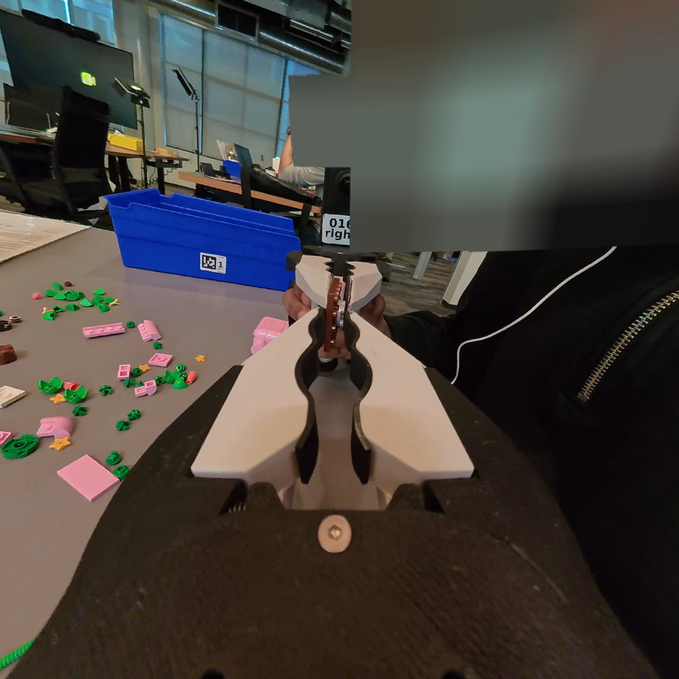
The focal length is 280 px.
The pink tile at (88, 476) closer than 10 cm to the lens? (yes/no) -> no
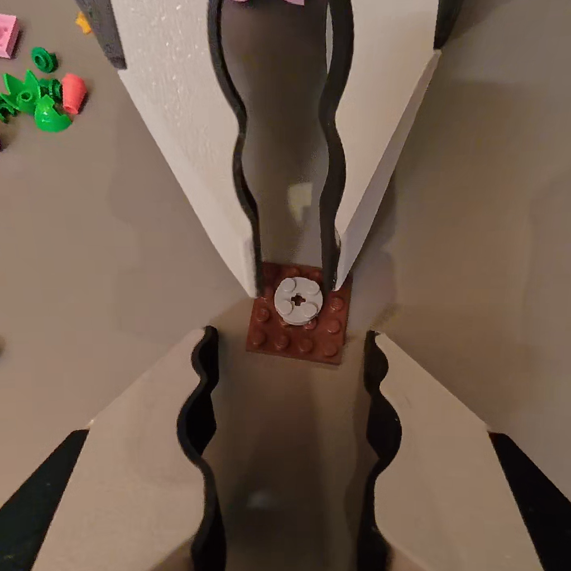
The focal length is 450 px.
The small square brown plate at (294, 341) closer than 32 cm to the lens? (yes/no) -> yes
